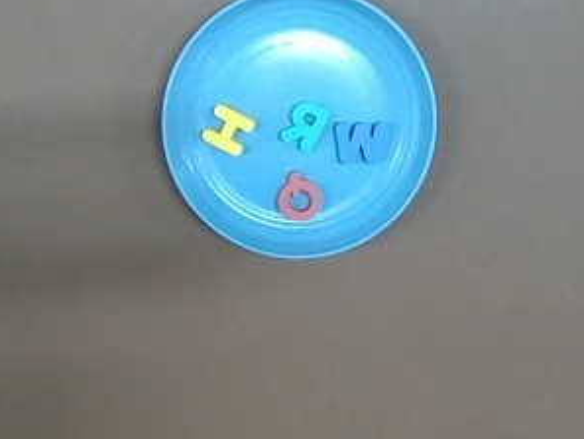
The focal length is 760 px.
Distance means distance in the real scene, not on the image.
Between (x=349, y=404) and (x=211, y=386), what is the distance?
11.4cm

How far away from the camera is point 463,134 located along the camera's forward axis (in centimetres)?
57.6

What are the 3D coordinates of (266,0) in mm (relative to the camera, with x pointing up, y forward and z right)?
(153, 530, -18)

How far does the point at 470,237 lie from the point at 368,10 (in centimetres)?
19.3

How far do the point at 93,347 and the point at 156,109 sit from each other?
19.9 cm

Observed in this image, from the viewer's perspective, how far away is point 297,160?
1.873 feet

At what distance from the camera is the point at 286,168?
22.52 inches

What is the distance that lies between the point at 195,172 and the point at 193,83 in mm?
65

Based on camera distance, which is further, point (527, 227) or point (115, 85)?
point (527, 227)

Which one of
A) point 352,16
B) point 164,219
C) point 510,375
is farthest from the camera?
point 510,375

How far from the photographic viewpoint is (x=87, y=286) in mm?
596

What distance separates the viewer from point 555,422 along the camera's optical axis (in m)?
0.642

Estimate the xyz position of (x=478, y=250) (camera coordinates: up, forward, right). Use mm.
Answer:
(-25, 600, 146)

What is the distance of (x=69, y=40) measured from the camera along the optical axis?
546 mm

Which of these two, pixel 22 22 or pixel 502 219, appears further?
pixel 502 219

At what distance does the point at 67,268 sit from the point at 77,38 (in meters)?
0.176

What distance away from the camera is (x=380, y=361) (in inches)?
24.49

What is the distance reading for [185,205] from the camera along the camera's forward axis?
582 mm

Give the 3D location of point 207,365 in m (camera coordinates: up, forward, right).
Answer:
(-0.118, 0.617, -0.069)

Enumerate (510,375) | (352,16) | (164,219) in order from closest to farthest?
(352,16) < (164,219) < (510,375)

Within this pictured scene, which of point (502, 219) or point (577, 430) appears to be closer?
point (502, 219)

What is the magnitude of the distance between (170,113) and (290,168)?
3.85 inches

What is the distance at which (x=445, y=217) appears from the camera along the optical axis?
1.943 feet
